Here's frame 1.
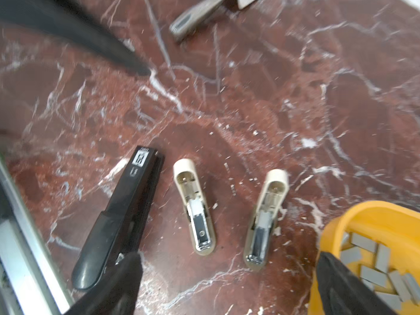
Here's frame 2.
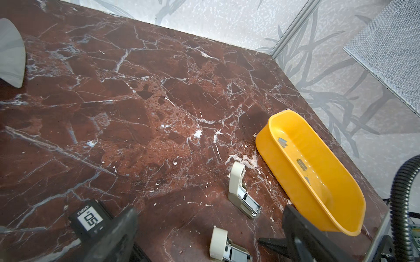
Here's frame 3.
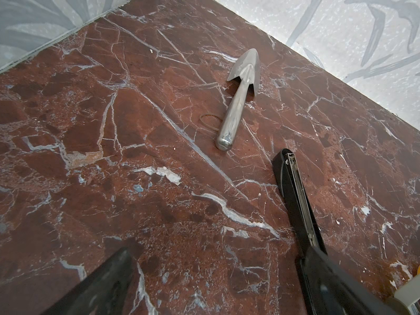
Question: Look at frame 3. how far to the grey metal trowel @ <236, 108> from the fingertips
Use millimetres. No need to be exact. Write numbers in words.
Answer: two hundred fourteen millimetres

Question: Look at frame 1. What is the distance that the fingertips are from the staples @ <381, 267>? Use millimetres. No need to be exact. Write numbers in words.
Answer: two hundred thirty-nine millimetres

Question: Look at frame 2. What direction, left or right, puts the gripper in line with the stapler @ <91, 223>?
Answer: left

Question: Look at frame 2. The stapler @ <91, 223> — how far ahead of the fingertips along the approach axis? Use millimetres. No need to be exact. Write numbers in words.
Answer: thirty-two millimetres

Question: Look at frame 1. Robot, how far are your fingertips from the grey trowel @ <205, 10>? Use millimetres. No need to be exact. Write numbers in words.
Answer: three hundred seventy-five millimetres

